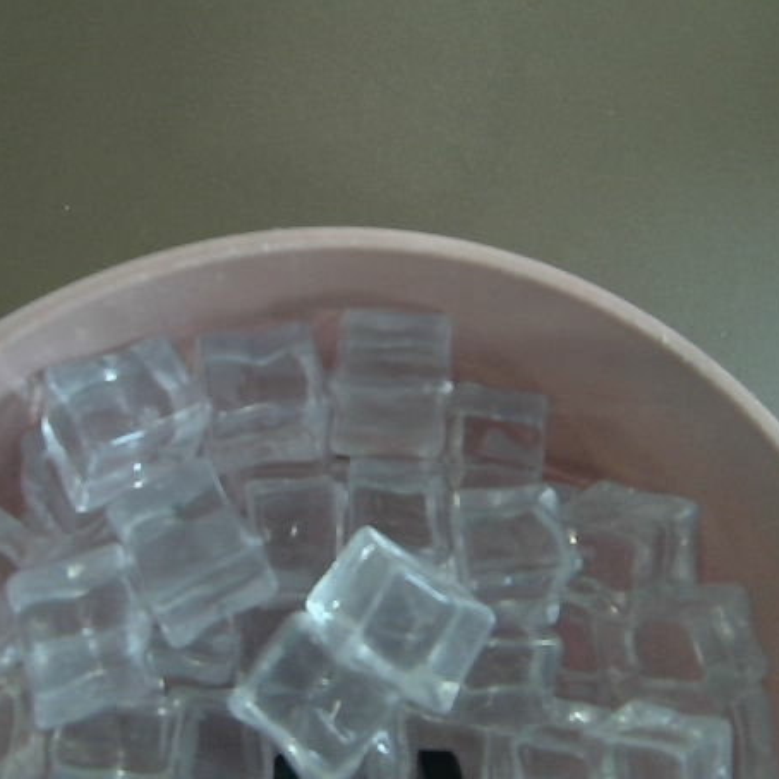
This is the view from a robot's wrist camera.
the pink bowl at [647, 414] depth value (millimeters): 152
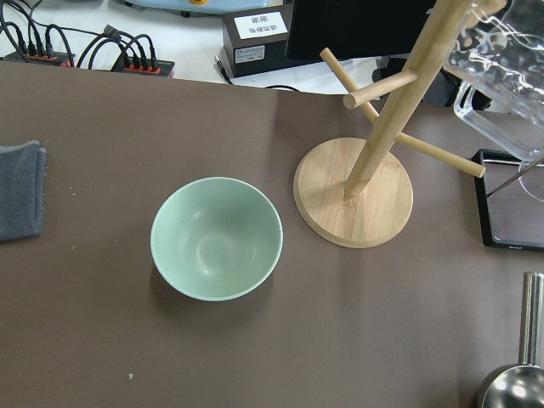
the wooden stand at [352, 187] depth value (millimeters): 463
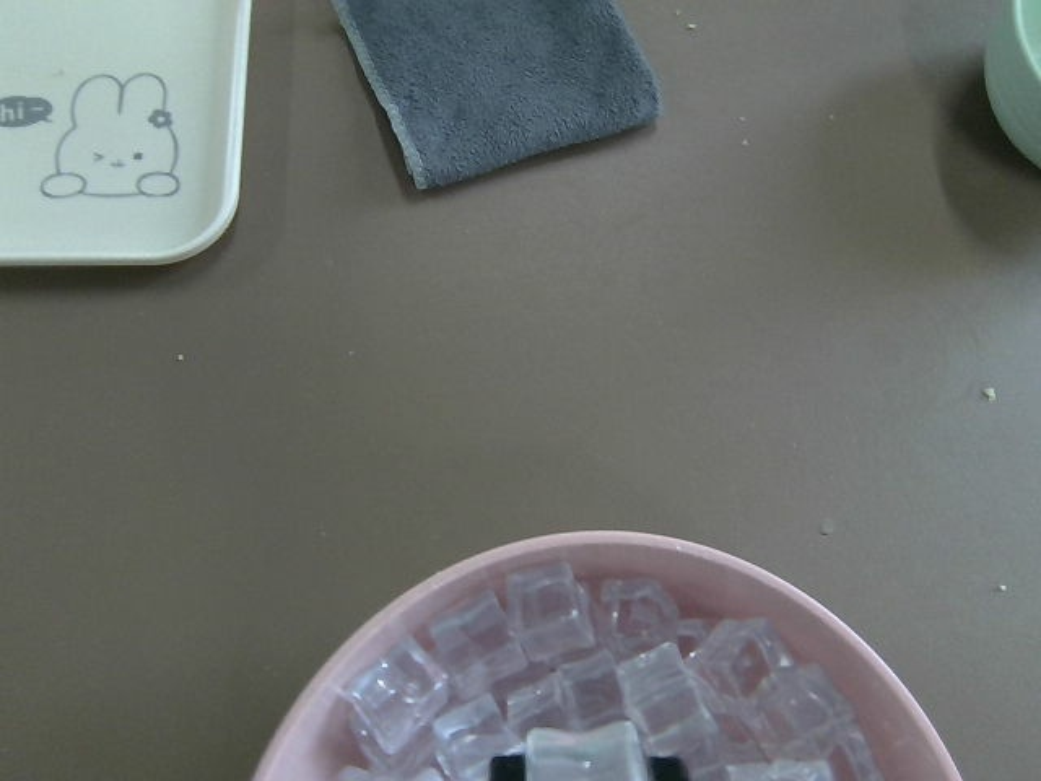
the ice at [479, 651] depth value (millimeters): 238
